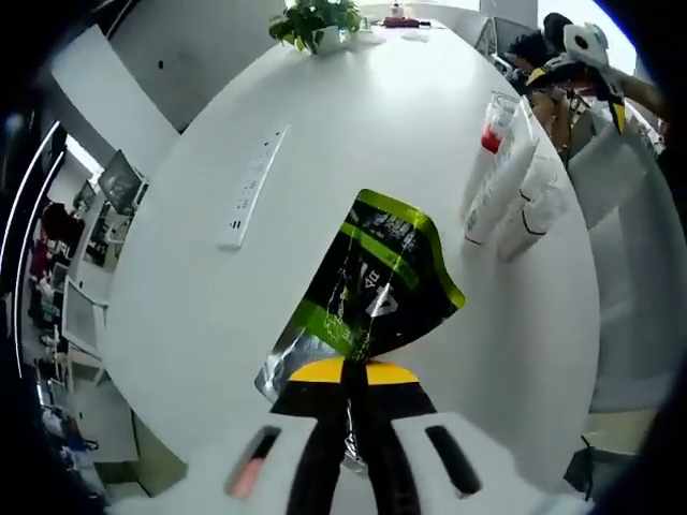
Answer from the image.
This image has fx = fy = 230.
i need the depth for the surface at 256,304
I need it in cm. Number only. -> 28.9
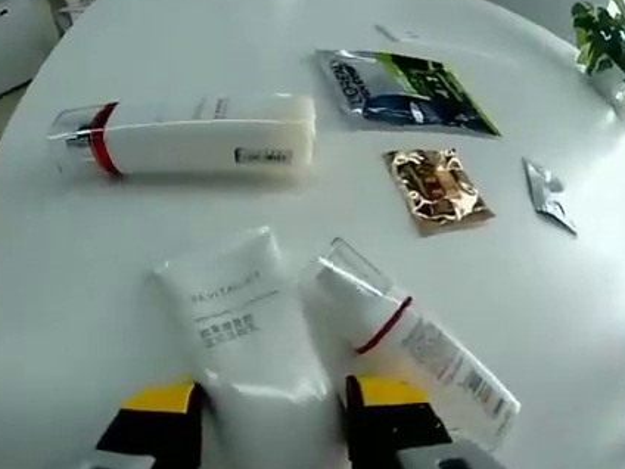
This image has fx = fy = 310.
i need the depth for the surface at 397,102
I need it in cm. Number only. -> 23.3
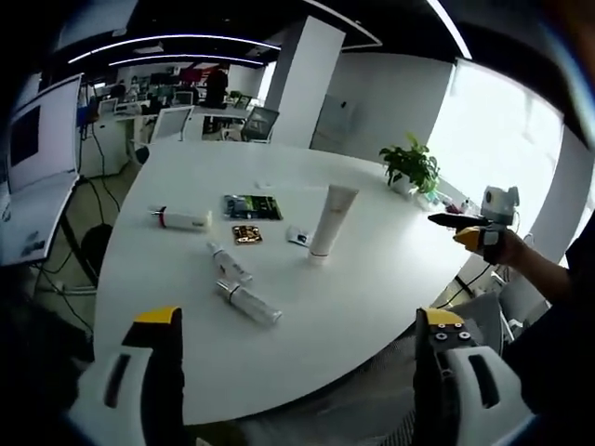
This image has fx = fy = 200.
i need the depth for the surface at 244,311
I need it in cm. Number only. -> 29.0
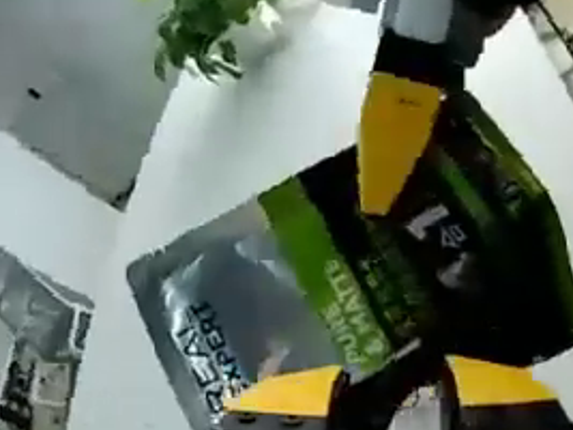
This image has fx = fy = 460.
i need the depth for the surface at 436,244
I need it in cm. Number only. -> 14.9
